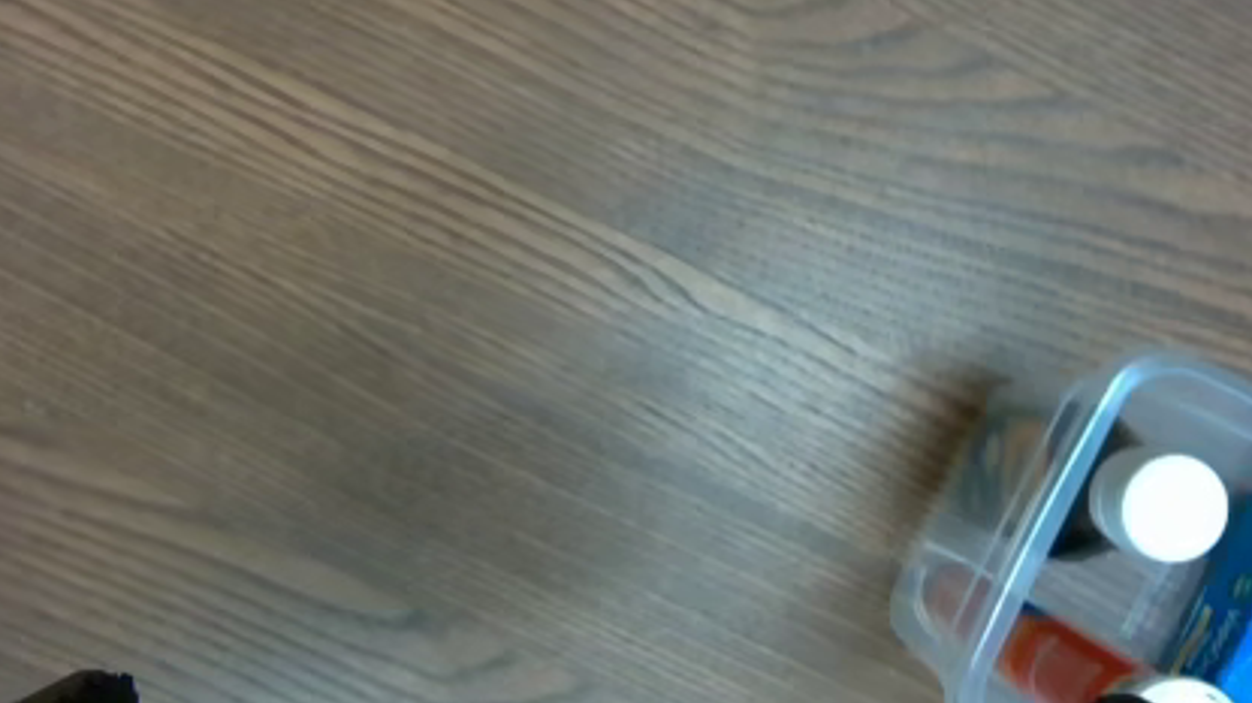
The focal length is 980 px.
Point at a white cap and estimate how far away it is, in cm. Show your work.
Location: (1159, 499)
Endpoints: (1149, 556), (1166, 452)
Apparent size = √((1166 − 1149)² + (556 − 452)²) = 105 px
Physical size ≈ 2.9 cm
Distance from the camera = focal length × physical size / apparent size = 980 × 2.9 / 105 = 27.1 cm
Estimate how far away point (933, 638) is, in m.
0.364
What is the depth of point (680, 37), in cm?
36.8
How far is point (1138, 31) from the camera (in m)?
0.377
